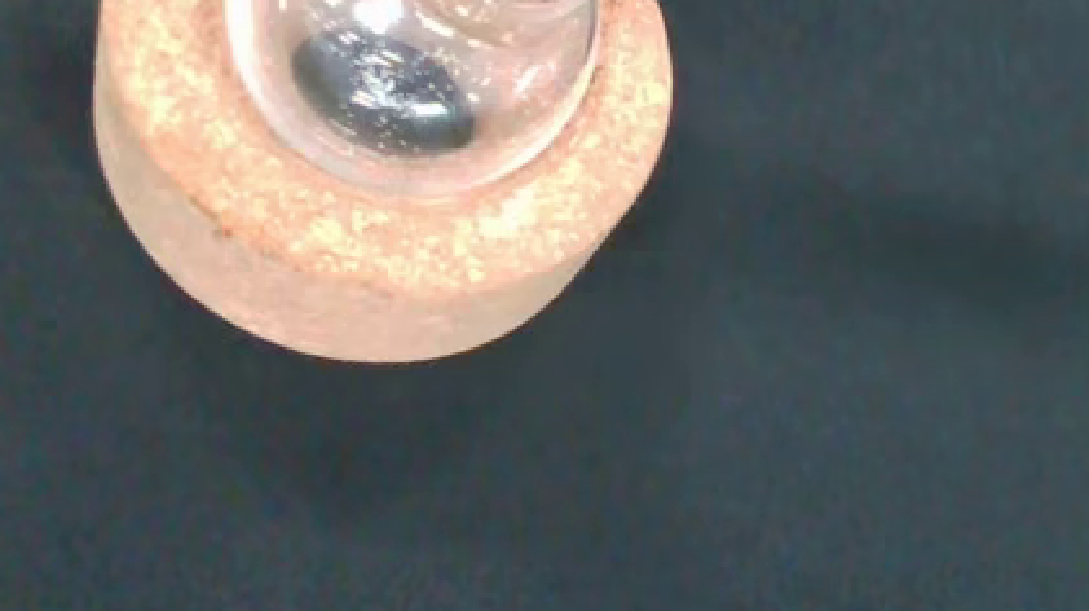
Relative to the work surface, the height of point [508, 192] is 31 millimetres.
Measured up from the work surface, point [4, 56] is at 0 millimetres.
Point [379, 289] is 29 millimetres above the work surface.
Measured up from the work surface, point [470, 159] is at 33 millimetres.
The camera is 220 millimetres above the work surface.
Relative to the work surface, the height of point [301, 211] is 30 millimetres.
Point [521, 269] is 29 millimetres above the work surface.
